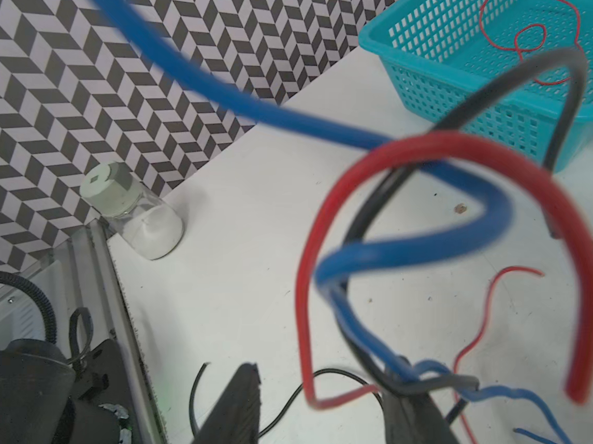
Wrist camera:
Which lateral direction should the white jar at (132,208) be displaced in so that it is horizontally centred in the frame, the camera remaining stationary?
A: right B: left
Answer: A
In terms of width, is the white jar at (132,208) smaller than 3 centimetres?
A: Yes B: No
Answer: B
